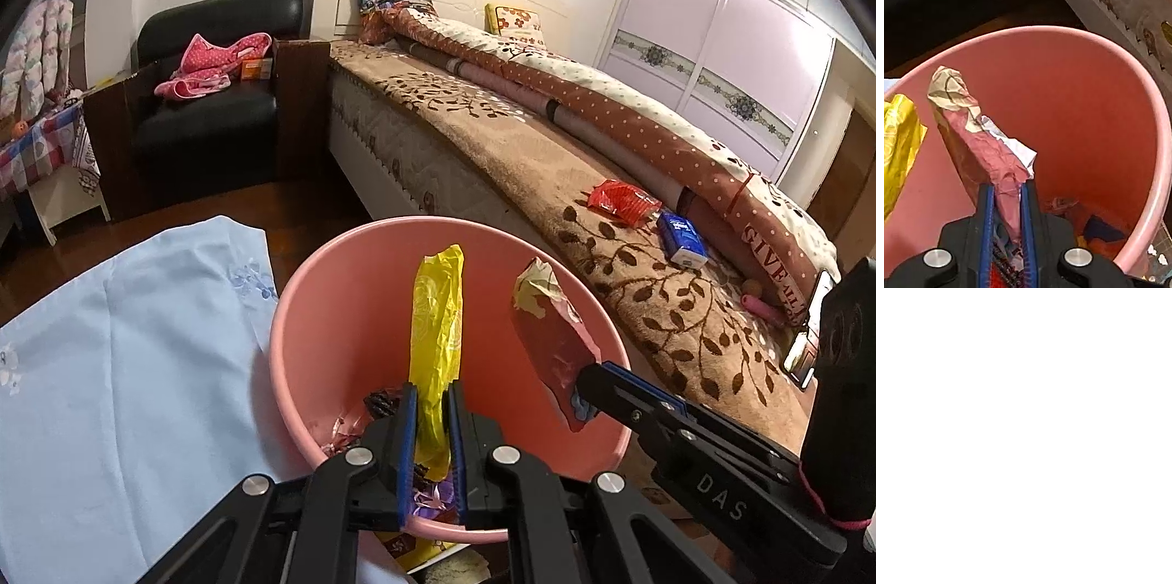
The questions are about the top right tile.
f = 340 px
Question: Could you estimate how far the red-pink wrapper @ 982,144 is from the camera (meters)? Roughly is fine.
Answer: ~0.13 m

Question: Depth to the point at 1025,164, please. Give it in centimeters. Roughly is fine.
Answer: ~13 cm

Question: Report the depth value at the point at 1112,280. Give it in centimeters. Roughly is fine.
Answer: ~8 cm

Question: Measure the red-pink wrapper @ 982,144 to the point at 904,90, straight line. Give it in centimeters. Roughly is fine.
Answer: ~16 cm

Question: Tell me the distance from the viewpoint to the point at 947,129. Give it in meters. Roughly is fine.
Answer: ~0.14 m

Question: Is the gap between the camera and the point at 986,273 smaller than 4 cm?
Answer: no

